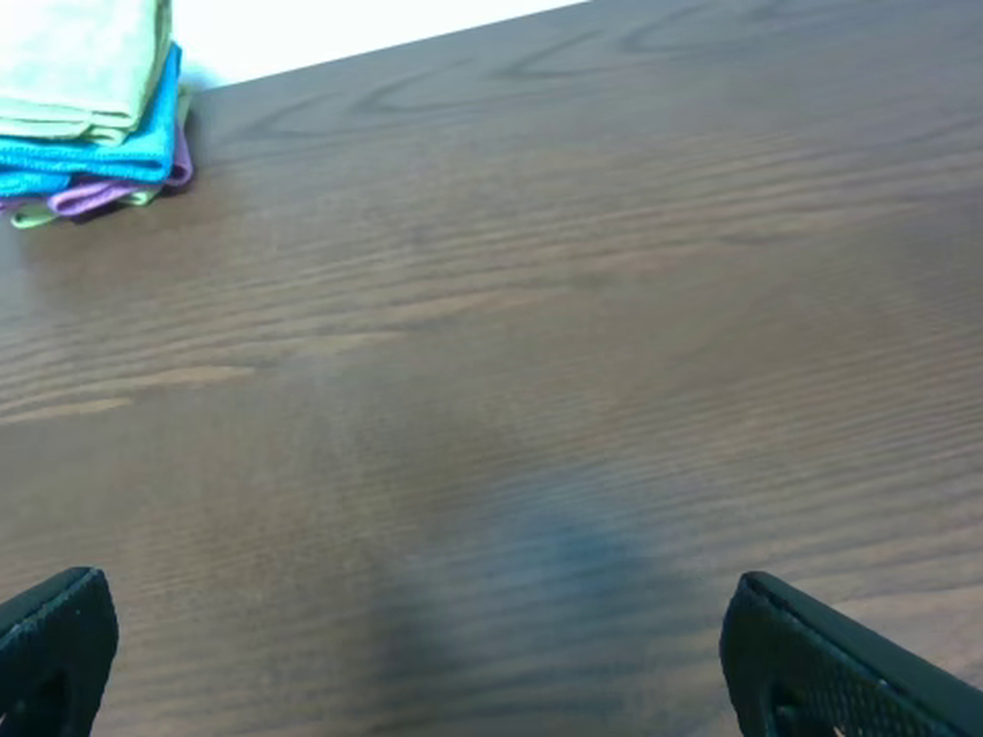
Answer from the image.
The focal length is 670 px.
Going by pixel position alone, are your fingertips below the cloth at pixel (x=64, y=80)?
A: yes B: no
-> A
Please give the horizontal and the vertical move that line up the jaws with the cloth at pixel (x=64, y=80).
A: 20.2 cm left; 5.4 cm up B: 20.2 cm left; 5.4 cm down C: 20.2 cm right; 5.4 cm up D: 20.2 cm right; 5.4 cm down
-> A
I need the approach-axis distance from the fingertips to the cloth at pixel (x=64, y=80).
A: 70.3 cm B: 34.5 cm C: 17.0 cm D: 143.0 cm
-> B
